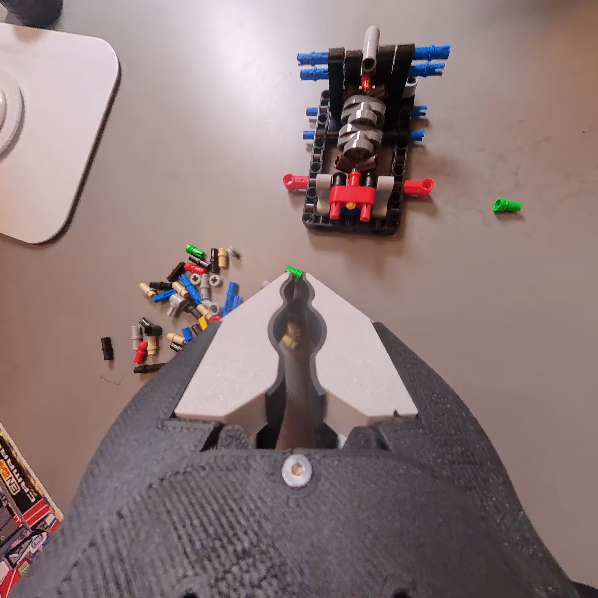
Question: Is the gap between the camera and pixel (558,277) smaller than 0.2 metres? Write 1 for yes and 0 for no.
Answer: 1

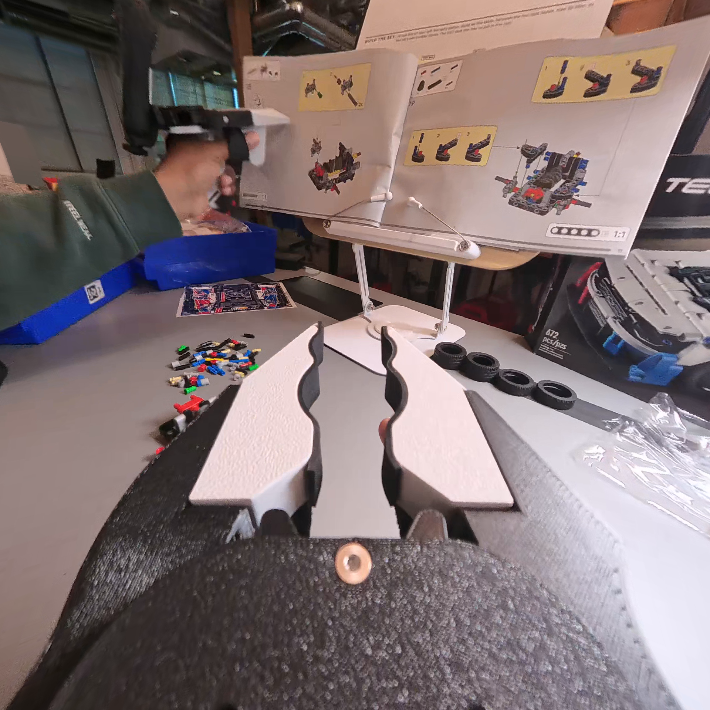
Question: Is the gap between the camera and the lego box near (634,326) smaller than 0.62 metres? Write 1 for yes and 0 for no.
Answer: 1

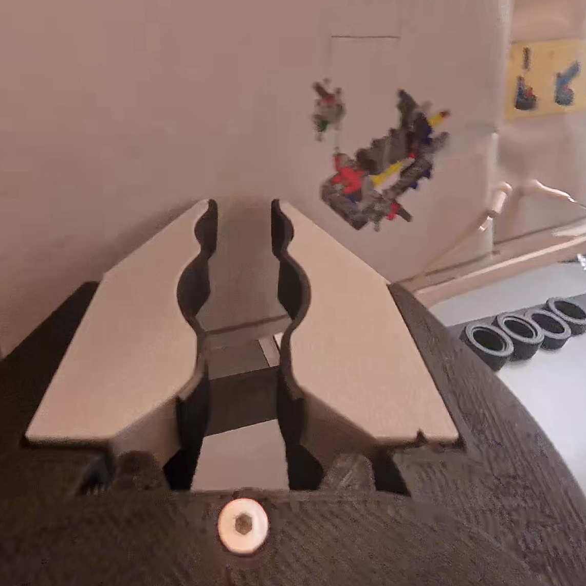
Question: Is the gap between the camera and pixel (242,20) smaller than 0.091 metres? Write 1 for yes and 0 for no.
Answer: 0

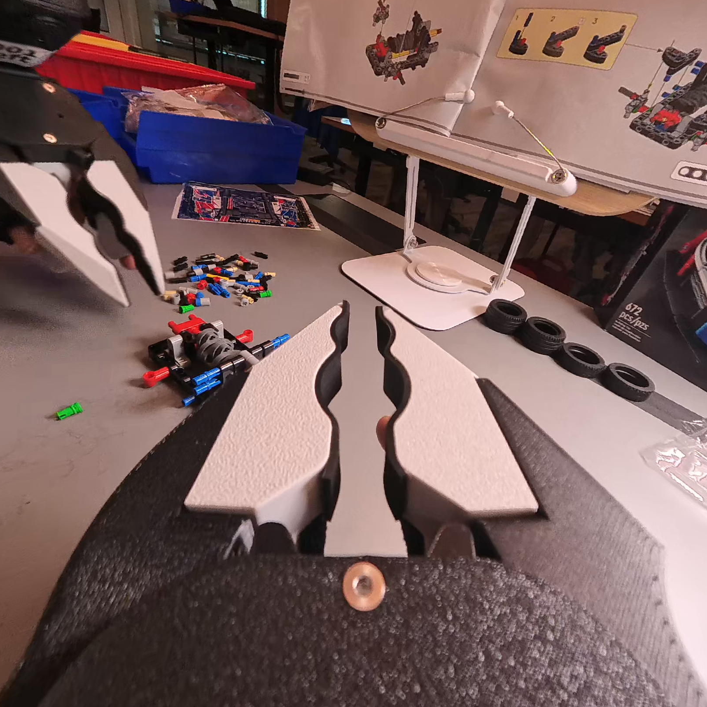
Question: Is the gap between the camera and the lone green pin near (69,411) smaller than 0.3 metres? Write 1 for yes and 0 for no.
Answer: 1

